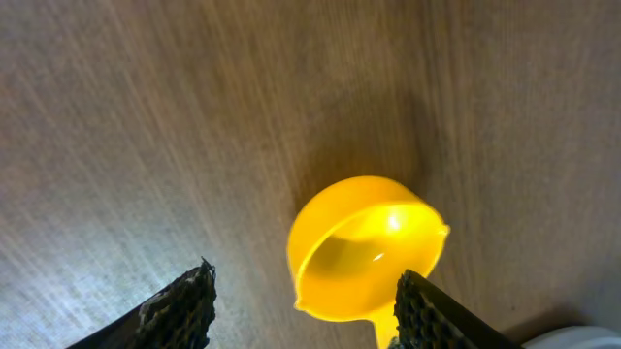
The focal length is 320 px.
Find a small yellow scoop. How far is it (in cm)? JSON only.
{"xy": [370, 233], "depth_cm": 15.6}
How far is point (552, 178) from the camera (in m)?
0.182
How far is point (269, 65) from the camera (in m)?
0.118
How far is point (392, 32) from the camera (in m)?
0.126
